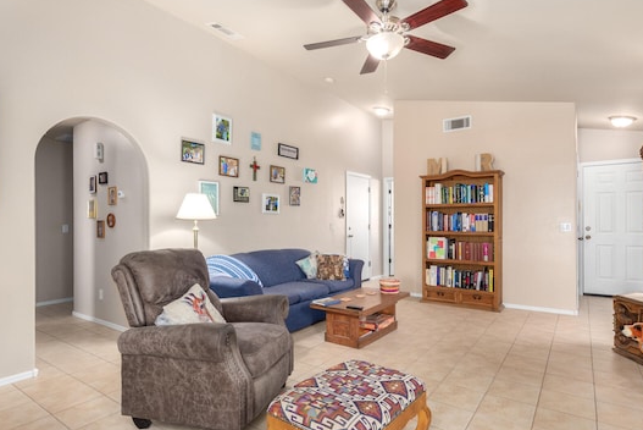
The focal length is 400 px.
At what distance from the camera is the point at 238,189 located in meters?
4.78

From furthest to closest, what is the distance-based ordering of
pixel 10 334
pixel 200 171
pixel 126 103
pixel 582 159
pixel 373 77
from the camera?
pixel 582 159
pixel 373 77
pixel 200 171
pixel 126 103
pixel 10 334

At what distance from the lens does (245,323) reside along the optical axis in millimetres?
2696

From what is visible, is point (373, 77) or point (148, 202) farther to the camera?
point (373, 77)

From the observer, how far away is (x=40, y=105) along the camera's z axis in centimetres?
311

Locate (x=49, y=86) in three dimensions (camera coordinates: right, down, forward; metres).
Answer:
(-2.14, -1.01, 3.17)

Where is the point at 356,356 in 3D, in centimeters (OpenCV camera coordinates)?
(30, 121, 342)

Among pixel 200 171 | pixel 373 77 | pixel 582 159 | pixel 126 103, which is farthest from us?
pixel 582 159

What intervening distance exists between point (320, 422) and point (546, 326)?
382 cm

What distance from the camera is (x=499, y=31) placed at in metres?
3.42

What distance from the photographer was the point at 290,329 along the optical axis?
4.00m

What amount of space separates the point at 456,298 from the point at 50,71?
5077 mm

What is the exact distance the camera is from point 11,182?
115 inches

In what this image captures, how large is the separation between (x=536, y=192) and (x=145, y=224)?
4.70 metres

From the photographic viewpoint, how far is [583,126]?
6157 millimetres

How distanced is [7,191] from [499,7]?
12.7ft

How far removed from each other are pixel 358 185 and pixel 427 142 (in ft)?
5.37

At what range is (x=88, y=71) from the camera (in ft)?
11.2

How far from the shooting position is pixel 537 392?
2.72 meters

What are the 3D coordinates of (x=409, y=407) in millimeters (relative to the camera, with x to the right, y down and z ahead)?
(400, 876, 1809)

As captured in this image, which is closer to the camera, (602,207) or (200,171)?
(200,171)

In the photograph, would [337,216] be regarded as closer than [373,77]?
No

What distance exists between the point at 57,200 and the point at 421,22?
5.54 m
